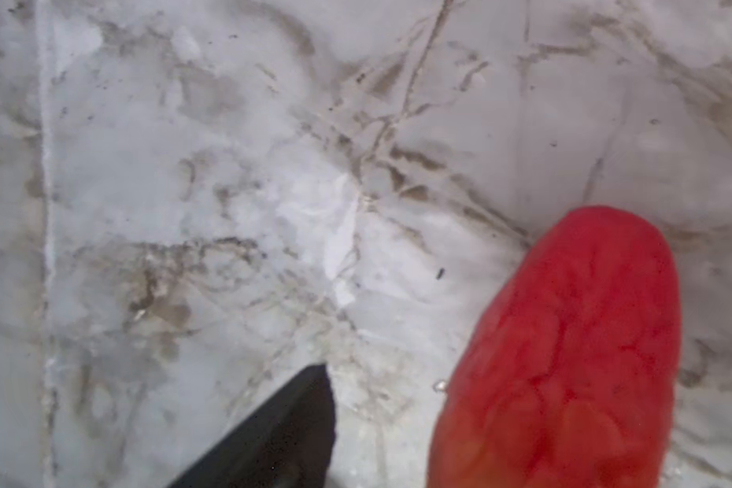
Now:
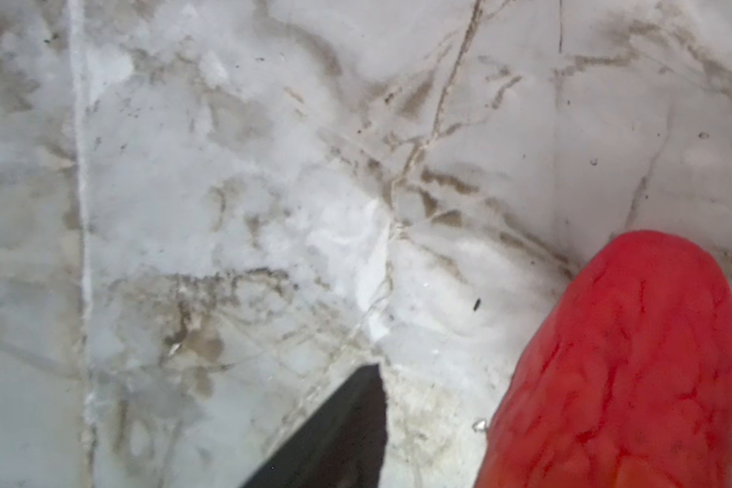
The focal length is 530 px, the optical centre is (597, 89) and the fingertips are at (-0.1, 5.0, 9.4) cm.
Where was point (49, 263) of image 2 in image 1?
[10, 230]
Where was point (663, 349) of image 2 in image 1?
[610, 307]
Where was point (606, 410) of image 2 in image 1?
[556, 358]
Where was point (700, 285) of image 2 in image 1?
[646, 254]
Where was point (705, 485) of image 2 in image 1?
[642, 421]
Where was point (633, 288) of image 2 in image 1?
[585, 254]
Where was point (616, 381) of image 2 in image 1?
[566, 333]
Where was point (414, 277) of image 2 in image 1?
[380, 247]
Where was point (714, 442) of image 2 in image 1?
[651, 387]
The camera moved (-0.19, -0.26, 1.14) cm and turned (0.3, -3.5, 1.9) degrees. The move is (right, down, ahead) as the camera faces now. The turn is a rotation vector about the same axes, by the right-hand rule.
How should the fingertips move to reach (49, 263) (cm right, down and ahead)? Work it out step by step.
Same point in image 1: (10, 230)
Lens distortion: small
Corrected for the turn = (10, 230) rotated by (-0.3, 3.5, -1.9) degrees = (81, 242)
Shift in x = 81 - 49 = 32 px
Pixels from centre = 81 - 597 = -516 px
Depth = (focal length * move right - pixels from centre * move ahead) / shift = (530 * (-0.19) - (-516) * 1.14) / 32 = (-100.7 - (-588.24)) / 32 = 487.54 / 32 = 15.2 cm
Right of the camera ≈ -15.8 cm
Down from the camera ≈ 4.7 cm
Offset = (right, down, depth) - fingertips = (-15.8, 4.7, 15.2) - (-0.1, 5.0, 9.4) = (-15.7, -0.3, 5.8) cm
Is that point where the fingertips would close? no
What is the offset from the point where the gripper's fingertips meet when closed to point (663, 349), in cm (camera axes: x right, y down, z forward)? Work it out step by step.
Same point in image 1: (610, 307)
Lens distortion: small
Corrected for the turn = (610, 307) rotated by (-0.3, 3.5, -1.9) degrees = (650, 310)
Shift in y = 310 - 349 = -39 px
Pixels from centre = 310 - 89 = 221 px
Depth = (focal length * move down - pixels from centre * move ahead) / shift = (530 * (-0.26) - 221 * 1.14) / (-39) = (-137.8 - 251.94) / (-39) = -389.74 / (-39) = 10.0 cm
Right of the camera ≈ 1.3 cm
Down from the camera ≈ 4.6 cm
Offset = (right, down, depth) - fingertips = (1.3, 4.6, 10.0) - (-0.1, 5.0, 9.4) = (1.4, -0.4, 0.6) cm
Is that point where the fingertips would close? maybe
